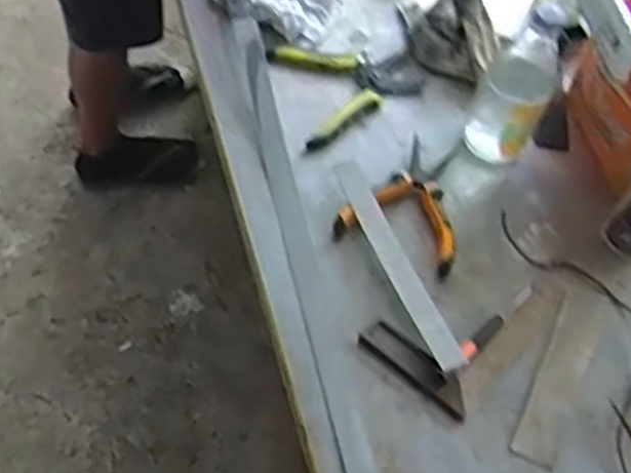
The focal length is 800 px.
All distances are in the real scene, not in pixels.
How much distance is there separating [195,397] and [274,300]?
0.783 meters

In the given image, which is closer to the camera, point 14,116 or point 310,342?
point 310,342

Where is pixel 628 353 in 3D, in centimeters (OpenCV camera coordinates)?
(27.8, 10.4, 72.3)

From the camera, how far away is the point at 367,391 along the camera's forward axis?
2.200 ft

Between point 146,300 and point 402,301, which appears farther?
point 146,300

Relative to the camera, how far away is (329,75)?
86.2cm

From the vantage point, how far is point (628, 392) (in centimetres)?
70.4

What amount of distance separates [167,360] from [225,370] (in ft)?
0.352

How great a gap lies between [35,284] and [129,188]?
284mm

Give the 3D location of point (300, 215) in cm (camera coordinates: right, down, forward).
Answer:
(-1.5, -2.0, 76.3)

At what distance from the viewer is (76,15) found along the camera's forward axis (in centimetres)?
128.4

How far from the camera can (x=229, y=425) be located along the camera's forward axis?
4.643 feet

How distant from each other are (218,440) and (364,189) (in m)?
0.774

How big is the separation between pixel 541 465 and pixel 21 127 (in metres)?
1.442

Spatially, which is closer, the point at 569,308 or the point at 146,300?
the point at 569,308

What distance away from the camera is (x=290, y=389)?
66.7 centimetres

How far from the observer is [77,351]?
146.1 centimetres

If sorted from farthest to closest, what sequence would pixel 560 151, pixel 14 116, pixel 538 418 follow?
pixel 14 116 > pixel 560 151 > pixel 538 418

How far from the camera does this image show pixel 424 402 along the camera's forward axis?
2.194ft

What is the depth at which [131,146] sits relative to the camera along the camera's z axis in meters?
1.648

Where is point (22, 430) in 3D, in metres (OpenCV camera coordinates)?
(-0.509, 0.336, 1.374)

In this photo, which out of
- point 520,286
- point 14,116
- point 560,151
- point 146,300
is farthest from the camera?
point 14,116

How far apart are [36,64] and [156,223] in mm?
499
